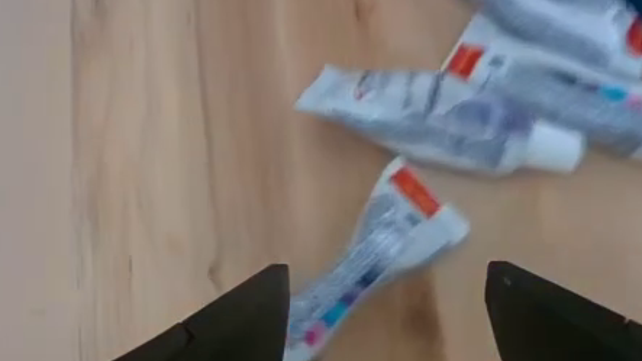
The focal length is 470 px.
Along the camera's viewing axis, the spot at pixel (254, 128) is 0.196 m out.
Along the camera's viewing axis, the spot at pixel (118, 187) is 0.197 m out.
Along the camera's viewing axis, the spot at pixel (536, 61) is 0.179 m out.
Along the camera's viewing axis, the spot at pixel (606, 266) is 0.165 m out.
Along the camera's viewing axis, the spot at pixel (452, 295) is 0.169 m out.
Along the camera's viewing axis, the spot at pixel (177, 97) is 0.204 m out.
